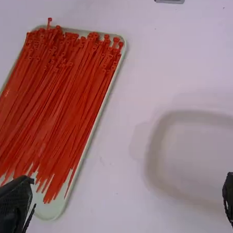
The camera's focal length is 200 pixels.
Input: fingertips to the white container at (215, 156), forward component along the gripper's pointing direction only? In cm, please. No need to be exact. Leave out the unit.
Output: 18
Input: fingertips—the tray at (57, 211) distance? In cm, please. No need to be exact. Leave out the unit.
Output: 31
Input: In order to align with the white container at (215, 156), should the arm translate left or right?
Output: right
